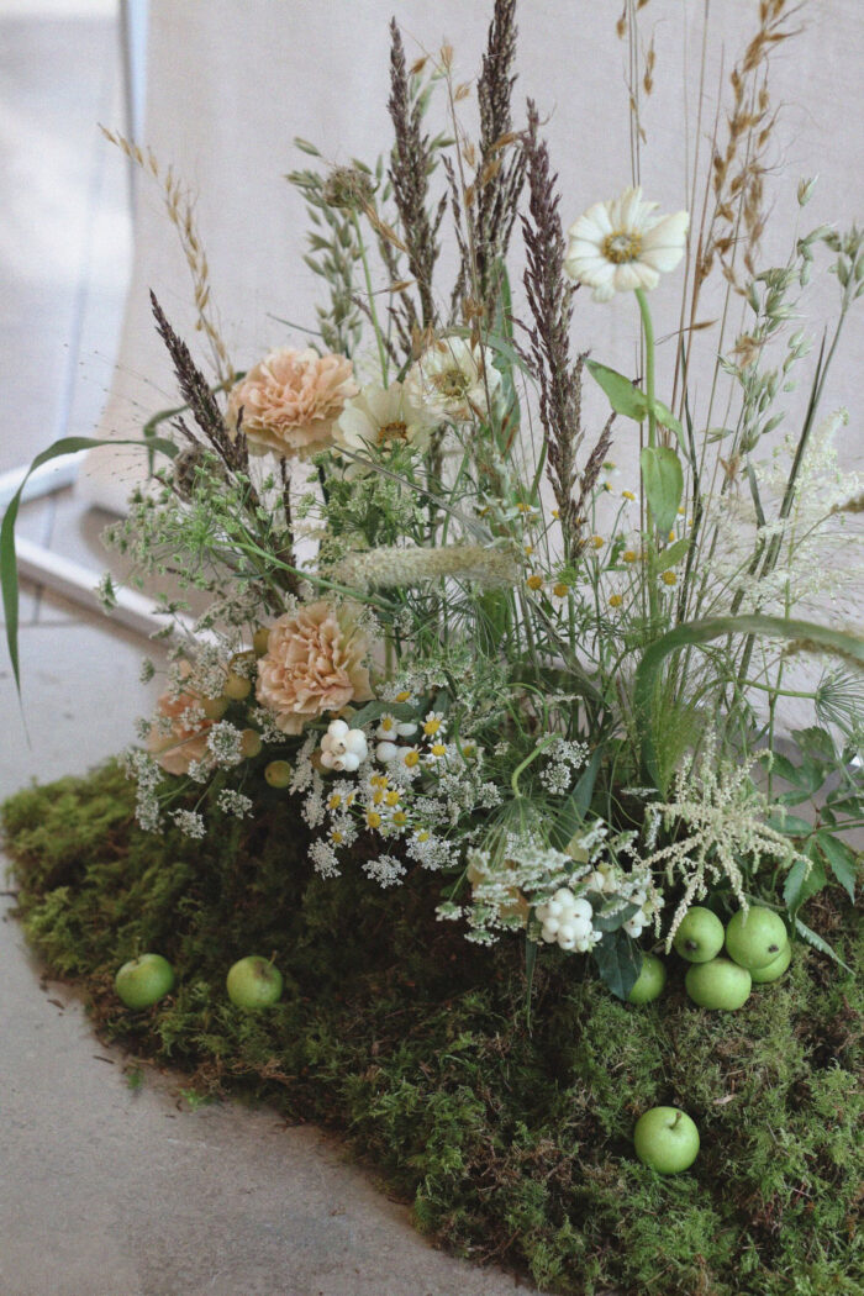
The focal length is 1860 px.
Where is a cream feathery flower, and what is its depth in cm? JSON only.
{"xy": [428, 565], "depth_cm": 93.3}
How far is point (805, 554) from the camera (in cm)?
98.1
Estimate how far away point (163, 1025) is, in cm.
113.2
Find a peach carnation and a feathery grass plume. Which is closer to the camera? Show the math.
Peach carnation: pixel (312, 665), depth ≈ 105.7 cm
Feathery grass plume: pixel (552, 333), depth ≈ 91.8 cm
Compare the depths: 91.8 < 105.7
Closer to the camera: feathery grass plume
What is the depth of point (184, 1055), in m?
1.134
